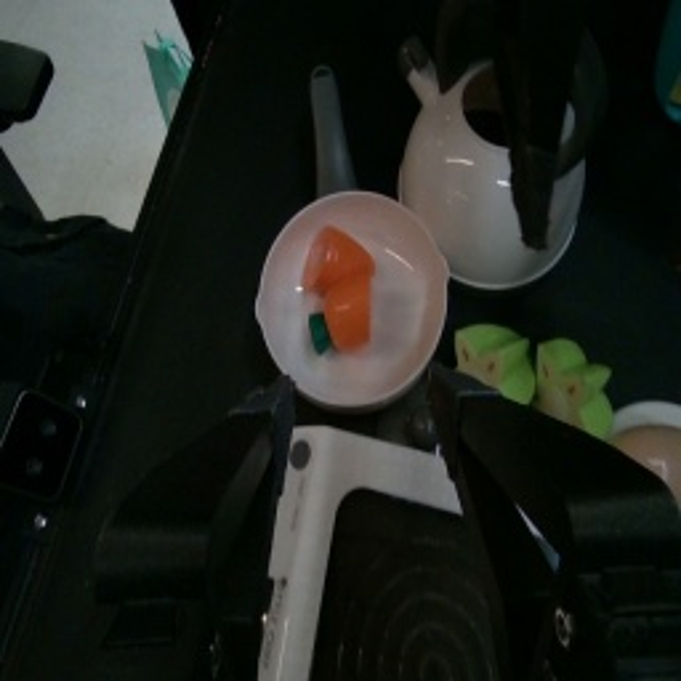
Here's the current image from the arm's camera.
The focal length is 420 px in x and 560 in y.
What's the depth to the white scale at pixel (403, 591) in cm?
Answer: 20.1 centimetres.
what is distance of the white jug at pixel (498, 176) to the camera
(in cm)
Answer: 23.7 centimetres.
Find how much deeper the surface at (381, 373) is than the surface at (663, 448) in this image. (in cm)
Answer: 5.8 centimetres.
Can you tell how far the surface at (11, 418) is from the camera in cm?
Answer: 22.9 centimetres.
